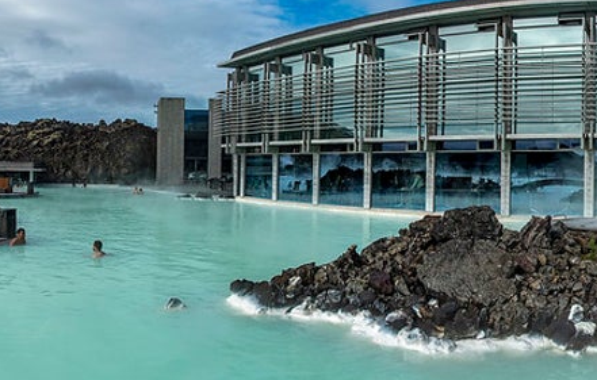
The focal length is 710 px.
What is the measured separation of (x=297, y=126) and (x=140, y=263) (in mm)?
18888

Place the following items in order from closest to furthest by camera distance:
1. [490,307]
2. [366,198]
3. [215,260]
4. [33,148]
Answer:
1. [490,307]
2. [215,260]
3. [366,198]
4. [33,148]

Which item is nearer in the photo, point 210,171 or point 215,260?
point 215,260

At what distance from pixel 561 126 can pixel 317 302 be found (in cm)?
1851

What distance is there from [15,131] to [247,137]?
40.3 metres

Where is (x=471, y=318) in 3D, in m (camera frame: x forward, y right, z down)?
(10.04, 2.42, 1.79)

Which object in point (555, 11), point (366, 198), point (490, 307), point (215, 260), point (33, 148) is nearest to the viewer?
point (490, 307)

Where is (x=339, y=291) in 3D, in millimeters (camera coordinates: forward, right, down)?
(11305, 641, 1595)

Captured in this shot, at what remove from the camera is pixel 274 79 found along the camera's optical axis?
3651cm

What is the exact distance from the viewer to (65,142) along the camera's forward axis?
214 ft

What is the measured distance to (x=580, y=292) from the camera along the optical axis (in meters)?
10.4

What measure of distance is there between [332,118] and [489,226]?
2076cm

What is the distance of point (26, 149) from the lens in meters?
66.0

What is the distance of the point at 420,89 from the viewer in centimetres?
2913

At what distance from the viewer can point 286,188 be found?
121 ft

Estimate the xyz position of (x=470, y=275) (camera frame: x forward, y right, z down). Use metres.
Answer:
(10.86, 2.61, 1.28)

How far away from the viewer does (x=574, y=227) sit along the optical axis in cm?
1414

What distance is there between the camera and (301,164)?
1410 inches

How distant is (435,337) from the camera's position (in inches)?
379

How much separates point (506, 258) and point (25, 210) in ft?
87.4

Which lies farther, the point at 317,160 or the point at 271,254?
the point at 317,160

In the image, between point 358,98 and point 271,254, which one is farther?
point 358,98

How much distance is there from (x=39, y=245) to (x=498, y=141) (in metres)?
17.3
